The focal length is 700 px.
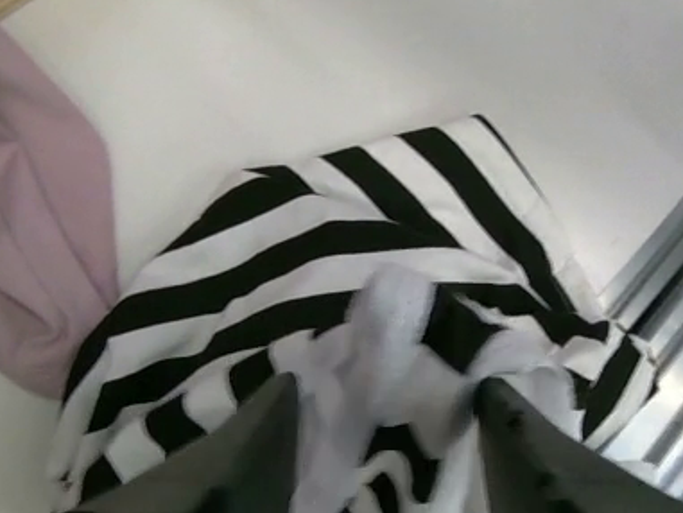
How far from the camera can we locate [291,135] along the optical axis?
39.6cm

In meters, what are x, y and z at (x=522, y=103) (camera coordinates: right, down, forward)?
(0.110, -0.092, 0.422)

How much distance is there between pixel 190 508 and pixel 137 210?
31.1 centimetres

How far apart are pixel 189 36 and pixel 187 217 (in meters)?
0.105

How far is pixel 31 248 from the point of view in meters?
0.332

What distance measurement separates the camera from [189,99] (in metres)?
0.394

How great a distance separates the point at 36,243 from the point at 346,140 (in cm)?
16.8

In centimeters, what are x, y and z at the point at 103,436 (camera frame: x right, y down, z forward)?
(-10.3, 7.9, 30.9)

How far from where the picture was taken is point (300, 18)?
1.365 ft

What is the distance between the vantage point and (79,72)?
39.0 centimetres

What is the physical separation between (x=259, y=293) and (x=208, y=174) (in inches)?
3.17

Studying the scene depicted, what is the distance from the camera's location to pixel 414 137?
394 mm

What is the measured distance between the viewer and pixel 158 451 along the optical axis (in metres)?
0.284

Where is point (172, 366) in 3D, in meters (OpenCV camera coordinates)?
(-0.078, 0.052, 0.333)

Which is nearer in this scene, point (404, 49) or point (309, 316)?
point (309, 316)

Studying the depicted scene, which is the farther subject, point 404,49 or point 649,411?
point 404,49

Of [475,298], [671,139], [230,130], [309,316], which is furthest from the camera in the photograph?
[671,139]

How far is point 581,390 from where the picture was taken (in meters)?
0.339

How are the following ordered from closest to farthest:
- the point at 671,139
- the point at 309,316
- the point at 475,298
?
1. the point at 309,316
2. the point at 475,298
3. the point at 671,139

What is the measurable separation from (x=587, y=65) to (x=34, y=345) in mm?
352

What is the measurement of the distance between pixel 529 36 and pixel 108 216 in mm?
271

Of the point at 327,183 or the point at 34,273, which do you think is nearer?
the point at 34,273

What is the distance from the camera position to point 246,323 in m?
0.328
